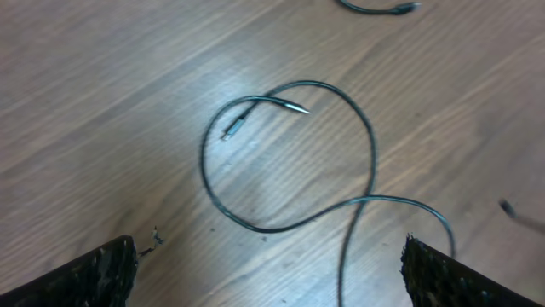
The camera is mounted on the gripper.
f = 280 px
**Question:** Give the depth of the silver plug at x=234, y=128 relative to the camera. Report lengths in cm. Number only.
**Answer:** 29.9

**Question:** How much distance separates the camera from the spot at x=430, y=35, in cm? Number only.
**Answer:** 36.0

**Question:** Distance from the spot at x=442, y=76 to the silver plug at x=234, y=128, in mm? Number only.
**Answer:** 284

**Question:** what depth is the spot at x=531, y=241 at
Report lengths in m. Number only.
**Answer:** 0.398

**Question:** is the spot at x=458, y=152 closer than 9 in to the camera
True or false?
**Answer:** false

